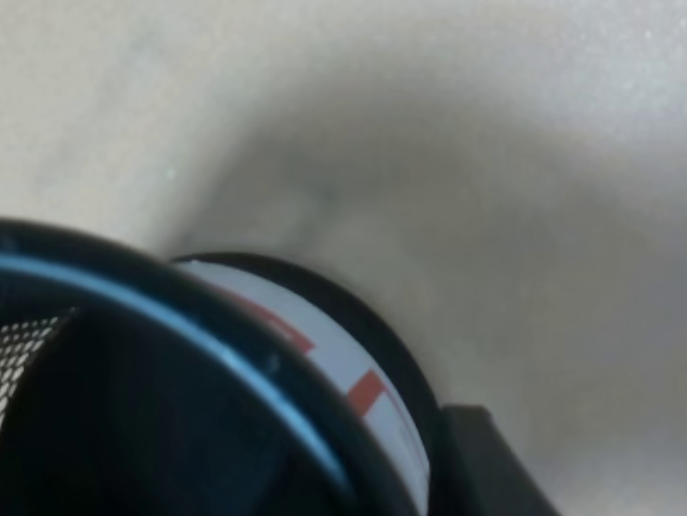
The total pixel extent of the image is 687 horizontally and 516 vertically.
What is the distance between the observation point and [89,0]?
0.20 meters

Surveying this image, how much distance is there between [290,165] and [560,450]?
0.233 feet

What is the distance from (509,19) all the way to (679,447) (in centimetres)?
8.2

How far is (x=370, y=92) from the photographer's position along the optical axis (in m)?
0.19

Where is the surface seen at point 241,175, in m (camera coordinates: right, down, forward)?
(-0.019, -0.016, 0.194)

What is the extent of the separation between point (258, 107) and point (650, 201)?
2.90 inches

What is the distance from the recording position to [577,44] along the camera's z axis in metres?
0.19

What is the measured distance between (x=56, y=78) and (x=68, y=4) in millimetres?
15

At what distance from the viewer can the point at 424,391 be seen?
186 millimetres

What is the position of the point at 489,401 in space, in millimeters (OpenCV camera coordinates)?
(26, 26, 187)

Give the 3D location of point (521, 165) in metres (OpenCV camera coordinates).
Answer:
(0.032, -0.017, 0.187)

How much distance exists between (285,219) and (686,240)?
0.07 meters

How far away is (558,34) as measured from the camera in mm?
187

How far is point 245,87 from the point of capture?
0.19m

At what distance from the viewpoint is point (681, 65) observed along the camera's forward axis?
7.26 inches

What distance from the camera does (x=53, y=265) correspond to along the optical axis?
99 millimetres

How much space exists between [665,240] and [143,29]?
0.10 metres

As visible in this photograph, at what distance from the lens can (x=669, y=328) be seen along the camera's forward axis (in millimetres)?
183
